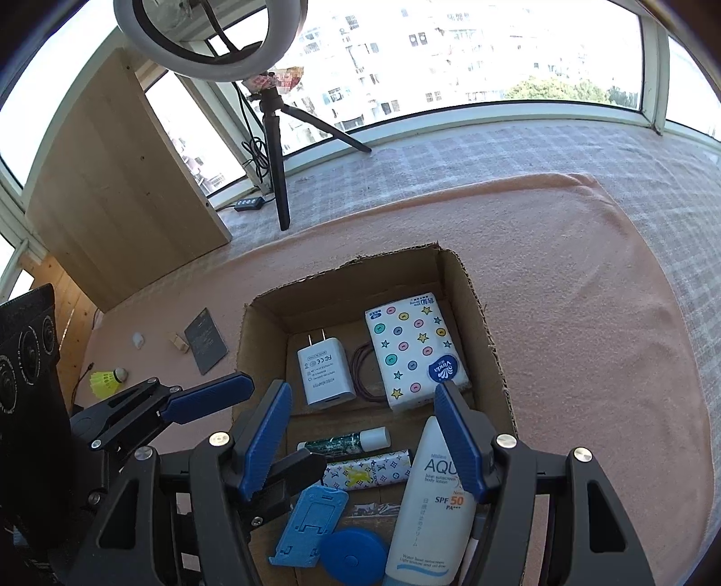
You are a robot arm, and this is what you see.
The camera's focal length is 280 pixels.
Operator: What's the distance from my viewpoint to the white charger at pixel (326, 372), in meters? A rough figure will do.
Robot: 0.20
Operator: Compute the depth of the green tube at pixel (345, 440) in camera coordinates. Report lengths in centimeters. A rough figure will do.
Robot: 18
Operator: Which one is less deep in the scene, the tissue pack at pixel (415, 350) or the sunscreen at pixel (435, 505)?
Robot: sunscreen
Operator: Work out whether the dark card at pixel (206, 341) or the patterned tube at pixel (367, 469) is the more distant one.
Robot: dark card
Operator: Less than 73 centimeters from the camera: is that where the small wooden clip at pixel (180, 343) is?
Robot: yes
